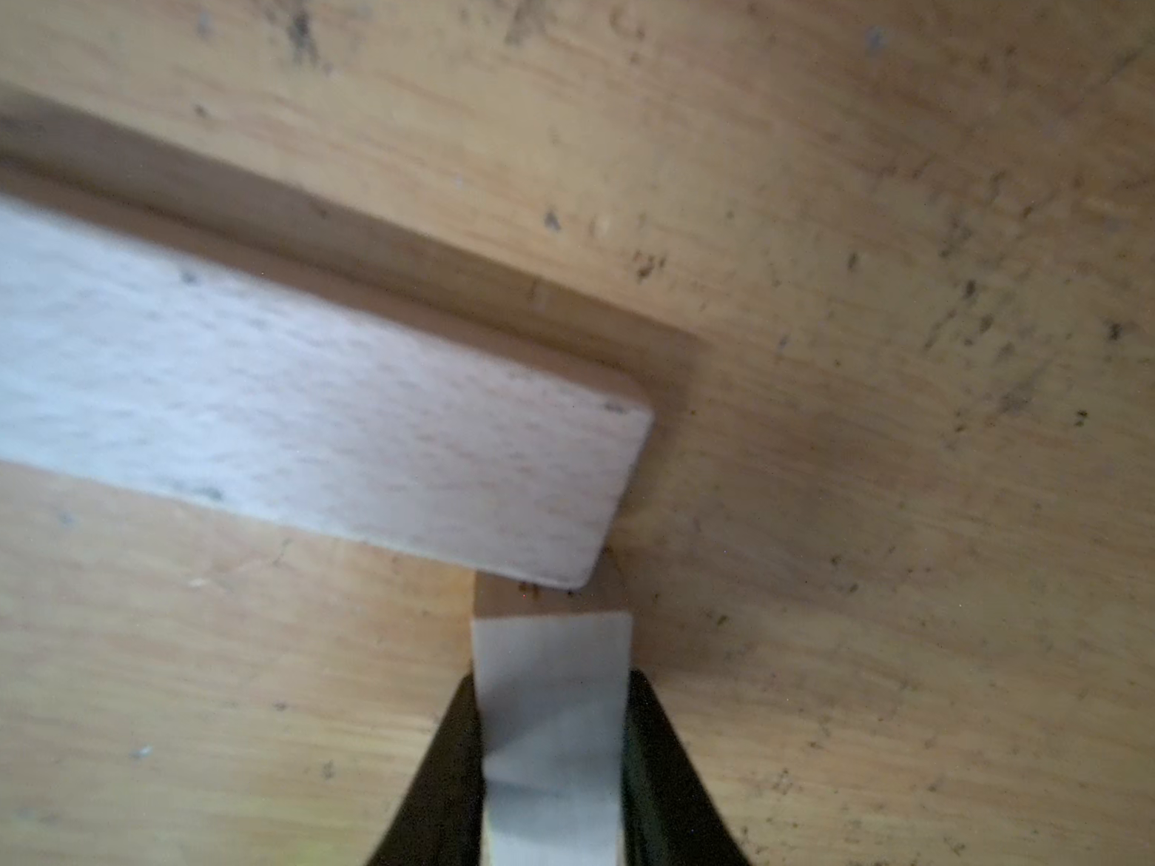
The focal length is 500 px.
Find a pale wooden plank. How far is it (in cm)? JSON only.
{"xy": [38, 340], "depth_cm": 5.5}
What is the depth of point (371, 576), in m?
0.084
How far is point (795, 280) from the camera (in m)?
0.073
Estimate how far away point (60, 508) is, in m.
0.075
